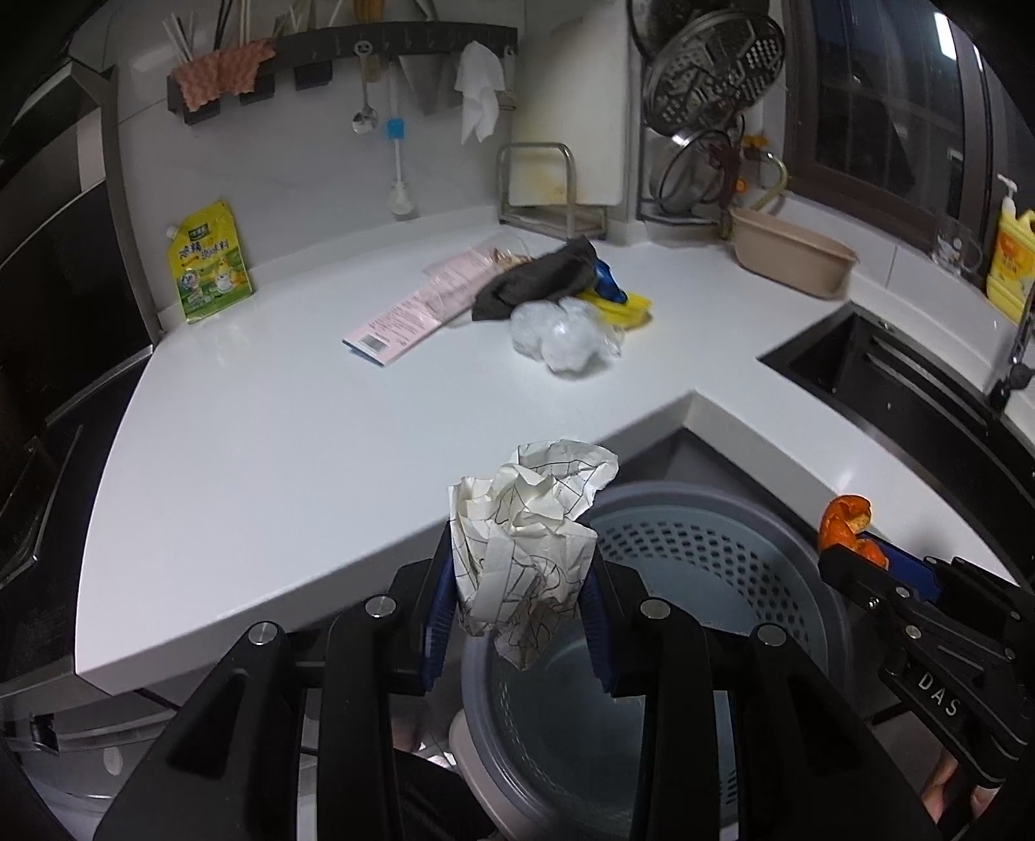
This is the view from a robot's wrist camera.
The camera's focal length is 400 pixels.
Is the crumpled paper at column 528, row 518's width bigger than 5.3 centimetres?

No

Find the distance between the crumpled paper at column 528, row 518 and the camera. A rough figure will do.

Around 4 inches

